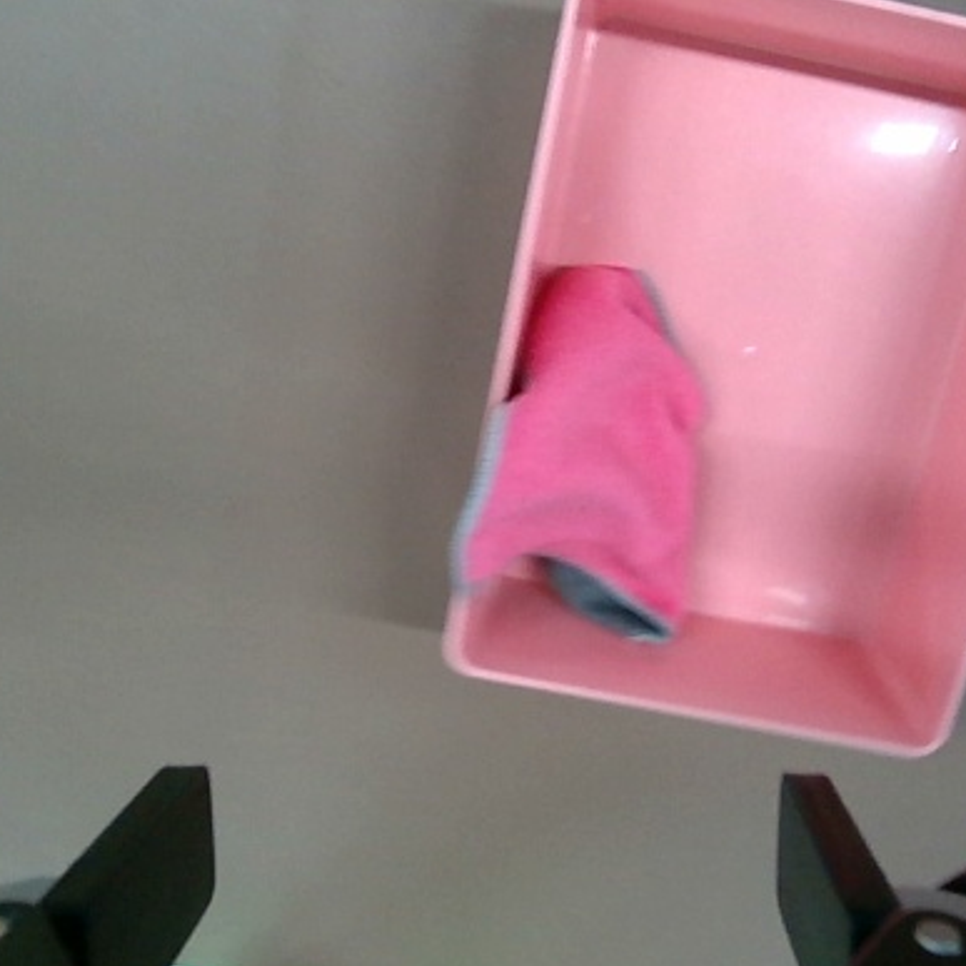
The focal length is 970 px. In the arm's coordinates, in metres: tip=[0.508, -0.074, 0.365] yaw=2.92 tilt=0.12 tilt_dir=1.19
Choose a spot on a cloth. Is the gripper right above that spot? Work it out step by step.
Cloth: at (597, 465)
Where the gripper would land: (548, 430)
Error right in the picture ≈ 0.022 m
Error up in the picture ≈ -0.019 m
Picture right, in the arm's axes = (cos(yaw), sin(yaw)) = (cos(2.92), sin(2.92)) = (-0.976, 0.220)
Picture up, in the arm's axes = (-sin(yaw), cos(yaw)) = (-0.220, -0.976)
Move = error right × picture right + error up × picture up = 0.022 × (-0.976, 0.220) + (-0.019) × (-0.220, -0.976) = (-0.017, 0.023) m
Goal = tip + move = (0.508, -0.074) + (-0.017, 0.023) = (0.491, -0.051) m
Distance to move = √((-0.017)² + 0.023²) = 0.029 m
Lined up (within 0.02 m)? 0.029 ≥ 0.02, so no
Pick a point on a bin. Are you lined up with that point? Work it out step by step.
Bin: at (862, 263)
Where the gripper would land: (548, 430)
Error right in the picture ≈ 0.162 m
Error up in the picture ≈ 0.068 m
Picture right, in the arm's axes = (cos(yaw), sin(yaw)) = (cos(2.92), sin(2.92)) = (-0.976, 0.220)
Picture up, in the arm's axes = (-sin(yaw), cos(yaw)) = (-0.220, -0.976)
Move = error right × picture right + error up × picture up = 0.162 × (-0.976, 0.220) + 0.068 × (-0.220, -0.976) = (-0.173, -0.031) m
Goal = tip + move = (0.508, -0.074) + (-0.173, -0.031) = (0.335, -0.105) m
Distance to move = √((-0.173)² + (-0.031)²) = 0.176 m
Lined up (within 0.02 m)? 0.176 ≥ 0.02, so no
